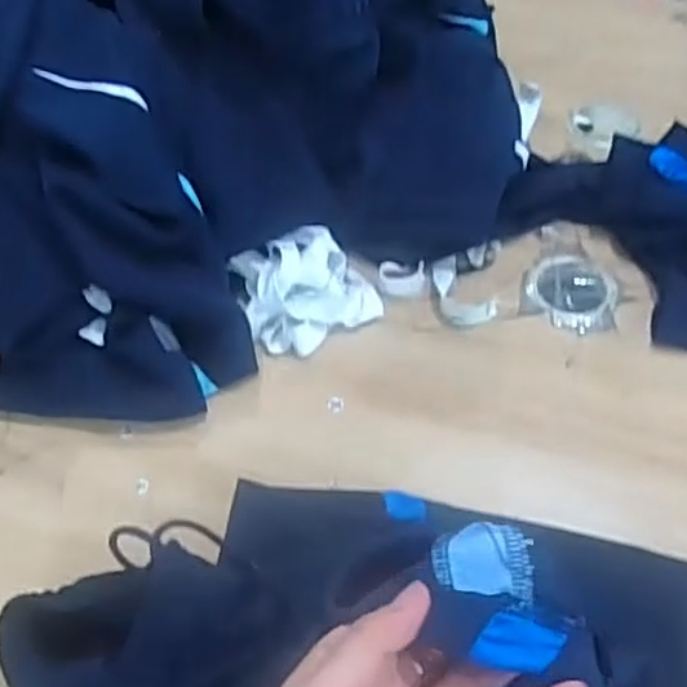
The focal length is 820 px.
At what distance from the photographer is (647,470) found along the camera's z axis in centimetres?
55.0

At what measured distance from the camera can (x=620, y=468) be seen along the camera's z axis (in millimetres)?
551

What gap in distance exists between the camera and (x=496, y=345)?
0.612 m

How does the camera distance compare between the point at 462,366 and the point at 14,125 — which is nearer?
the point at 14,125

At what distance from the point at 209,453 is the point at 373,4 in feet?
1.081

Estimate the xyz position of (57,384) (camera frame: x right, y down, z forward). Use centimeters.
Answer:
(-20.6, 2.9, 58.1)

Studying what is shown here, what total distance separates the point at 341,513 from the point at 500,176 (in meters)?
0.294

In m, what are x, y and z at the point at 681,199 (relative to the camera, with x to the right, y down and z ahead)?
(0.258, -0.110, 0.639)

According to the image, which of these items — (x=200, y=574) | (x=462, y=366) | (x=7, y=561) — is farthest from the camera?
(x=462, y=366)

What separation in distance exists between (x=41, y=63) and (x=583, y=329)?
42.8 cm

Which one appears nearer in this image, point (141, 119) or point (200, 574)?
point (200, 574)

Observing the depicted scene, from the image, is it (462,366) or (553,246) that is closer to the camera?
(462,366)

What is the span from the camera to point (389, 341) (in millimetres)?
618

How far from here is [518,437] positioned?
56.9 centimetres

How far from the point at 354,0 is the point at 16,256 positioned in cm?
28.8

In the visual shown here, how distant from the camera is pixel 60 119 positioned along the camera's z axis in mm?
550

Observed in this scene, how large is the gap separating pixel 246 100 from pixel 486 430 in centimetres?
28.6

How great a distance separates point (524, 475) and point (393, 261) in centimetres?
19.2

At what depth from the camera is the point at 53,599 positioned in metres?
0.470

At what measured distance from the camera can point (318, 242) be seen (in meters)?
0.623

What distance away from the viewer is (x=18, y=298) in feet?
1.871

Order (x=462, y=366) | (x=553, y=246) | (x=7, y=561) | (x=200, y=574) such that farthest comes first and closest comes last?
(x=553, y=246) → (x=462, y=366) → (x=7, y=561) → (x=200, y=574)

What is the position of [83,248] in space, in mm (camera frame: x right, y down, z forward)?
(-182, -67, 568)
